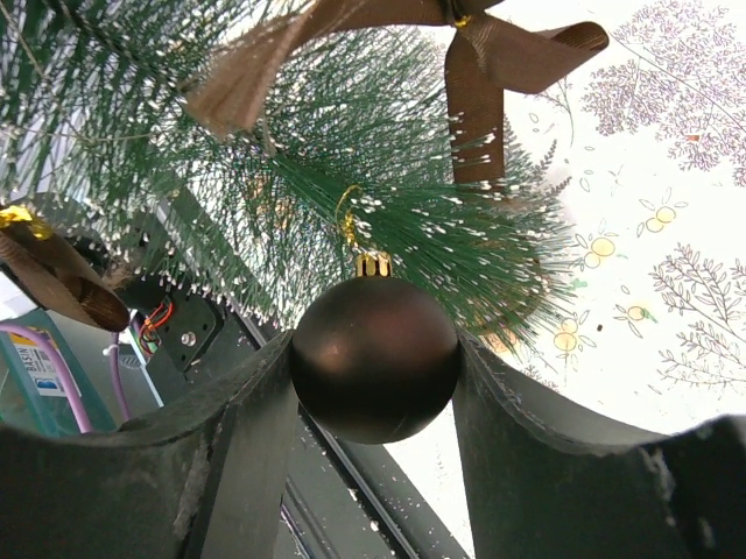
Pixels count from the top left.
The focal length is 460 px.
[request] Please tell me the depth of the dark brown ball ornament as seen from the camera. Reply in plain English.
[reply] It's roughly 118mm from the lens.
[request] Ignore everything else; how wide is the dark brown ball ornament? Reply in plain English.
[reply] Approximately 47mm.
